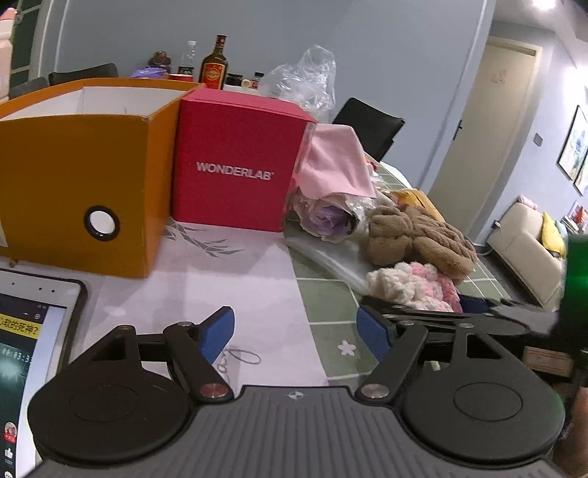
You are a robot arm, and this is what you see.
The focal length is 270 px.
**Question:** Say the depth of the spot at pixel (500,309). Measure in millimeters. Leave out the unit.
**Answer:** 164

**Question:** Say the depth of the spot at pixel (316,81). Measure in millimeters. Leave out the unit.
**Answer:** 885

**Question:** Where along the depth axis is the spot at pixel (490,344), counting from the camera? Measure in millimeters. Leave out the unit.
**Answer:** 72

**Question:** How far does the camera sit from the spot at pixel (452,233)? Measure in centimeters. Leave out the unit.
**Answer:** 30.5

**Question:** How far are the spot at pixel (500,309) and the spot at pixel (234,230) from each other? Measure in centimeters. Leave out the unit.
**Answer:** 27.1

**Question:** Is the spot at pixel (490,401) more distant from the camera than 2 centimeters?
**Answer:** yes

